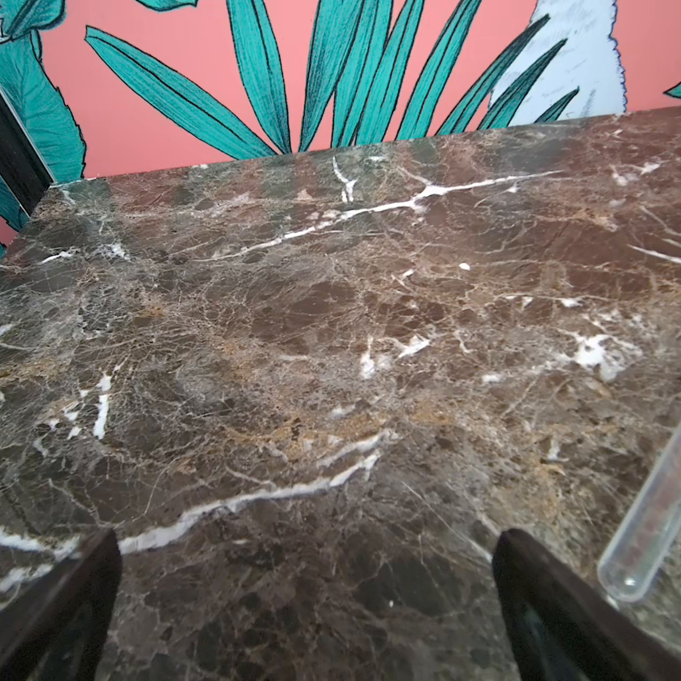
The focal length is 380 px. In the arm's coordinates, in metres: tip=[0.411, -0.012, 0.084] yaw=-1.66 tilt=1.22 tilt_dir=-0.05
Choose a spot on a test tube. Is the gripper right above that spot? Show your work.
Test tube: at (635, 554)
Where the gripper would land: (324, 605)
Error right in the image ≈ 0.116 m
Error up in the image ≈ 0.010 m
Image right, in the arm's axes = (cos(yaw), sin(yaw)) = (cos(-1.66), sin(-1.66)) = (-0.089, -0.996)
Image up, in the arm's axes = (-sin(yaw), cos(yaw)) = (0.996, -0.089)
Move = error right × image right + error up × image up = 0.116 × (-0.089, -0.996) + 0.010 × (0.996, -0.089) = (0.000, -0.116) m
Goal = tip + move = (0.411, -0.012) + (0.000, -0.116) = (0.411, -0.128) m
Length of the move = √(0.000² + (-0.116)²) = 0.116 m
Lined up (within 0.02 m)? 0.116 ≥ 0.02, so no
